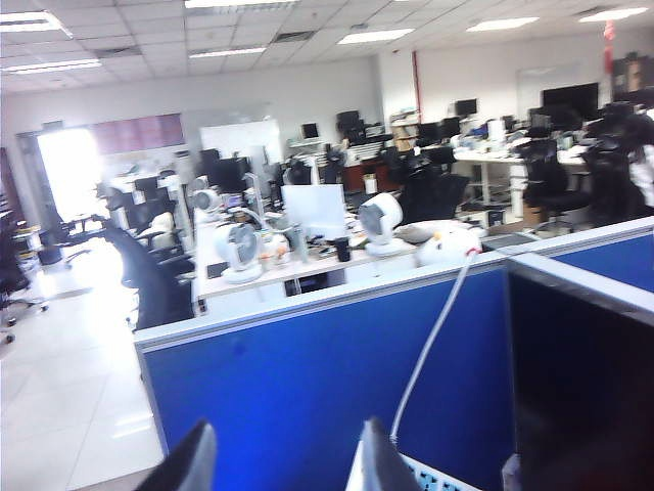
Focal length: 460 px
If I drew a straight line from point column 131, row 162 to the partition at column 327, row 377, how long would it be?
555 cm
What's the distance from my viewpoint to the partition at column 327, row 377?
73 cm
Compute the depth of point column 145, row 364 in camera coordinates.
65 cm
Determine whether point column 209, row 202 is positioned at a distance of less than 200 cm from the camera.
no
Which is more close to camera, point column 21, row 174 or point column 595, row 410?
point column 595, row 410
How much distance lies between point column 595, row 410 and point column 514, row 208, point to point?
463 cm
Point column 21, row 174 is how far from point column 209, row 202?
342 cm
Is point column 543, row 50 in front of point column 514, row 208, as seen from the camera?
no
